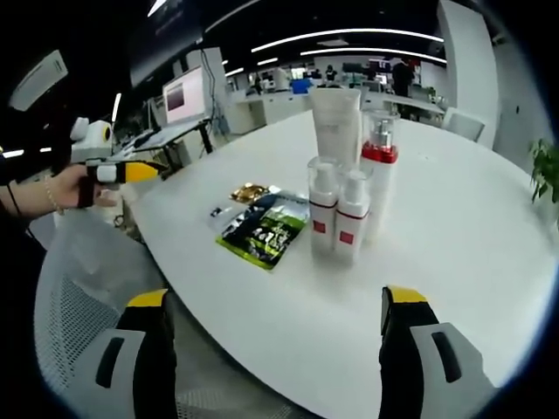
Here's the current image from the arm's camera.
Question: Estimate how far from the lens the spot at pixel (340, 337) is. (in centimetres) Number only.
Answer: 14.4

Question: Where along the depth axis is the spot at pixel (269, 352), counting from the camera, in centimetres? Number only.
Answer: 14.5

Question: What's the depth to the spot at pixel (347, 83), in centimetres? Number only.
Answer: 381.3

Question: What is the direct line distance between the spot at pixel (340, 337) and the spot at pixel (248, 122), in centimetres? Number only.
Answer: 394.7

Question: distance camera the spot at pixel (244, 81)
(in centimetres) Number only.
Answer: 431.6

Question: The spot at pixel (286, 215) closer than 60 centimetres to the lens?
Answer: yes

